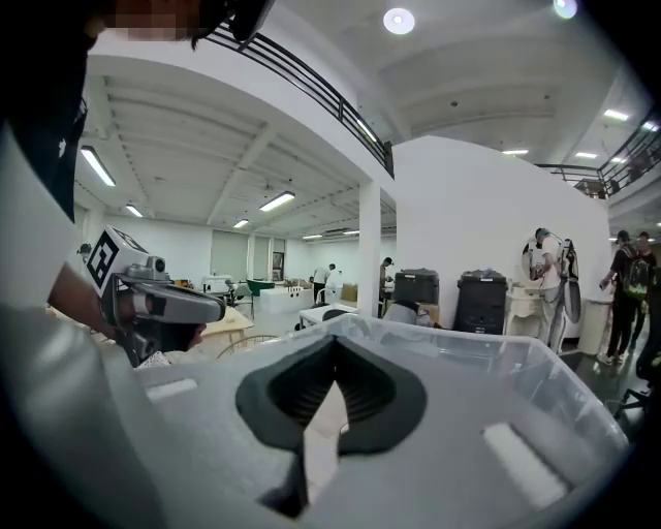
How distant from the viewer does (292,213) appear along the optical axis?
4126 millimetres

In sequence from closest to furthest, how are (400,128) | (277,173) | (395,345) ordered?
(395,345) → (277,173) → (400,128)

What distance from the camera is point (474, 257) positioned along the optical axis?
1.884m

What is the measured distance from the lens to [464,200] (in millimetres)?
1981

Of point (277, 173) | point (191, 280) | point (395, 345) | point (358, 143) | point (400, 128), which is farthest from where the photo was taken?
point (191, 280)

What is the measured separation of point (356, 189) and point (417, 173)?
1.206m

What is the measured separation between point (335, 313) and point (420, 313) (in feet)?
2.686

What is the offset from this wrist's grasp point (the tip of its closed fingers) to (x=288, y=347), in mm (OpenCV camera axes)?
(-105, 165, 244)

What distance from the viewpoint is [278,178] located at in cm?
250.2

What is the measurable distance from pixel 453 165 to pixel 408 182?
2.888 ft

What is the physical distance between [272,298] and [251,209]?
98.43 inches

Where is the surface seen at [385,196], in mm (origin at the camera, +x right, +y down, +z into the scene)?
(932, -1136, 2595)

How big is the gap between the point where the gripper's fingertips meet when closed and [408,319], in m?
1.548

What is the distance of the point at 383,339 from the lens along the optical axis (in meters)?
0.462

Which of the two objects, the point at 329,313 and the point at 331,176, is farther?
the point at 331,176

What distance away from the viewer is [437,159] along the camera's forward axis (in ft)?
7.300

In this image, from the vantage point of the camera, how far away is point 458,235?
2.060m

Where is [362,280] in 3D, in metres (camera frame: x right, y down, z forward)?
(0.401, 0.286, 2.162)

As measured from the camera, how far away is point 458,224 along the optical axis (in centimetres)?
205.9

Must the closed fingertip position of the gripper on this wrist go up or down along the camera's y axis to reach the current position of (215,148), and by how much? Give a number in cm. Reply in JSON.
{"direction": "up", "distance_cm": 157.6}

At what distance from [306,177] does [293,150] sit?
670 millimetres

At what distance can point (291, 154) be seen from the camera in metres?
1.924

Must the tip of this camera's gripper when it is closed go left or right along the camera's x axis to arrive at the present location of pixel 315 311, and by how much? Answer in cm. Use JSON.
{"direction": "left", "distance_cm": 23.2}

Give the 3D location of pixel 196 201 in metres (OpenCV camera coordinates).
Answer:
(-3.480, -1.484, 3.069)

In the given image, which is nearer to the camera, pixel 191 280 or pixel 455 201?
pixel 455 201

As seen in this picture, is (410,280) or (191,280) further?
(191,280)

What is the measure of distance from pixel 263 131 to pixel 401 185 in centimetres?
248.1
